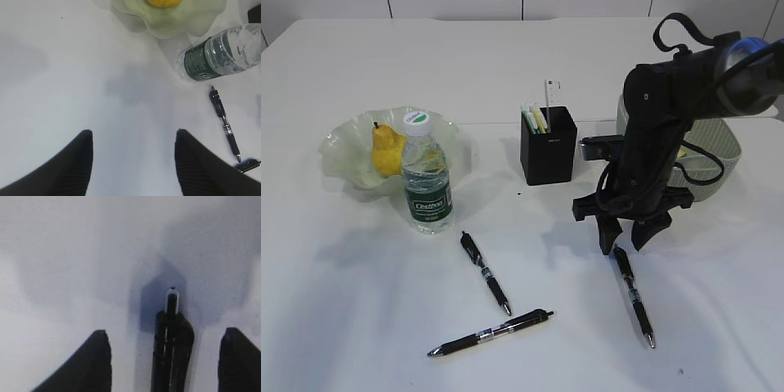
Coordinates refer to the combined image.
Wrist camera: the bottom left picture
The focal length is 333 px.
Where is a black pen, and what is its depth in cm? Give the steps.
Location: (171, 371)
Opposite edges: (151, 364), (187, 367)
Size in the image = sqrt((187 - 151)^2 + (367 - 364)^2) = 36 px
Actual size: about 1.5 cm
Distance = focal length * actual size / size in the image = 333 * 1.5 / 36 = 13.9 cm
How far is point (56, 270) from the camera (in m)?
0.13
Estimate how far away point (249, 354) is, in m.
0.10
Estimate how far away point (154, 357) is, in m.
0.13
